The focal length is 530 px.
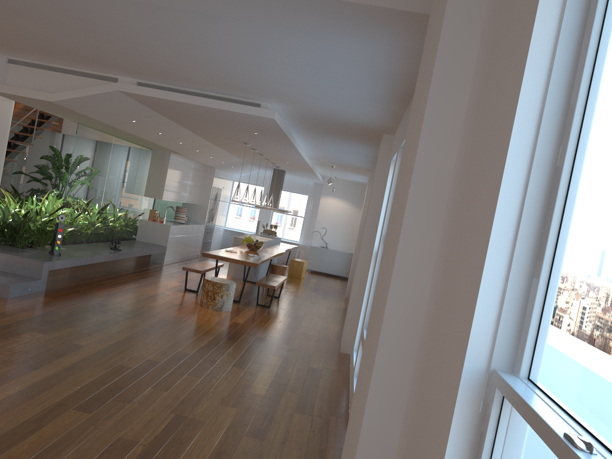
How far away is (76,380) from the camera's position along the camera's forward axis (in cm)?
403

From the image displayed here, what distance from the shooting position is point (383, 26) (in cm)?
279

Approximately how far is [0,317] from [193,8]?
3855 millimetres

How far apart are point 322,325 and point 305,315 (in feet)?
1.79

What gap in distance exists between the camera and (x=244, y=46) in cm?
393

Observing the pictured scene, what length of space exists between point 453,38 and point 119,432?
9.85 feet

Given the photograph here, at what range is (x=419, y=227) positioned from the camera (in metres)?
1.72

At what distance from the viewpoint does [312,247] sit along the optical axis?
14.7m

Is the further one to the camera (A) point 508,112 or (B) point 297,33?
(B) point 297,33

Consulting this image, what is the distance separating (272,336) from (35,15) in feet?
13.9

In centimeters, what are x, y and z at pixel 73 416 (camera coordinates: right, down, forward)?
(-150, 121, 343)

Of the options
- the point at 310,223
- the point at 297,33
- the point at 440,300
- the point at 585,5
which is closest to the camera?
the point at 585,5

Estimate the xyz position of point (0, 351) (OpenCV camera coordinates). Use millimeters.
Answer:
(-2493, 994, 4330)

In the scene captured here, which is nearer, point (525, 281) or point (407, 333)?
point (525, 281)

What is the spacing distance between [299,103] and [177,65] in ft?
4.32

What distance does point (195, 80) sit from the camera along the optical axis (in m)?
5.48

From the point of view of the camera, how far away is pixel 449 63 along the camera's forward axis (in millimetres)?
1706

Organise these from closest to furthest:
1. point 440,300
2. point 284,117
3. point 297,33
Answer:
1. point 440,300
2. point 297,33
3. point 284,117

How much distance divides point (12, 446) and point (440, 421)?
8.87ft

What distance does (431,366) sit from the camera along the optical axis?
1435 millimetres

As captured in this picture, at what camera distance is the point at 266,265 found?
40.0 ft

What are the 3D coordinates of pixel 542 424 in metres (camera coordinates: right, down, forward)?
(0.36, 0.30, 0.81)
